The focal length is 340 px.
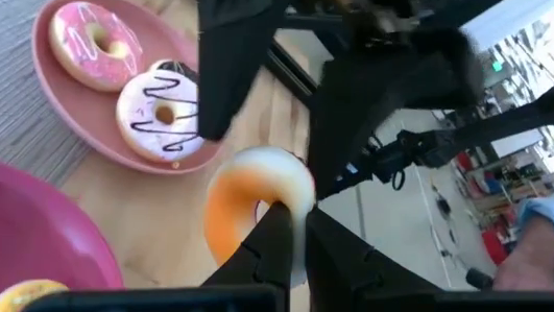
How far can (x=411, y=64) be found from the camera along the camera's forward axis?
6.15 inches

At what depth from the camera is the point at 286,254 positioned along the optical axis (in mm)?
73

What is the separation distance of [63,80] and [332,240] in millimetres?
290

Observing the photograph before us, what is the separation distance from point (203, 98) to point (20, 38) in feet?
0.920

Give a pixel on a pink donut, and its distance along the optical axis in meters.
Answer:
(91, 34), 0.292 meters

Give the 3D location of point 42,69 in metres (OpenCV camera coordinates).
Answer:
(-0.179, -0.066, 0.253)

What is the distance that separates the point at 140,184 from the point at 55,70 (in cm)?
12.0

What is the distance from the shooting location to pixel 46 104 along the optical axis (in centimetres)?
28.6

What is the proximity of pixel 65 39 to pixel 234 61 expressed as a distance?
0.231m

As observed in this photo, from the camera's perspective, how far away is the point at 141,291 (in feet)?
0.116

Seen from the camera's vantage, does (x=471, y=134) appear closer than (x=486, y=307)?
No

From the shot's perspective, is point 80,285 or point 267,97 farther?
point 267,97

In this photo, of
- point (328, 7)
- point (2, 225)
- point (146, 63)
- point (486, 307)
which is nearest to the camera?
point (486, 307)

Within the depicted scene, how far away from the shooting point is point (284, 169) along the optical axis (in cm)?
10.4

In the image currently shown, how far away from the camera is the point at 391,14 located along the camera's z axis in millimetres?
148

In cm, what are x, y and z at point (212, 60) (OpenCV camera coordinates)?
(-2.3, -3.4, 11.9)

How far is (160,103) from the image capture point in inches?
11.95

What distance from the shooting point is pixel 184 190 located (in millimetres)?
361
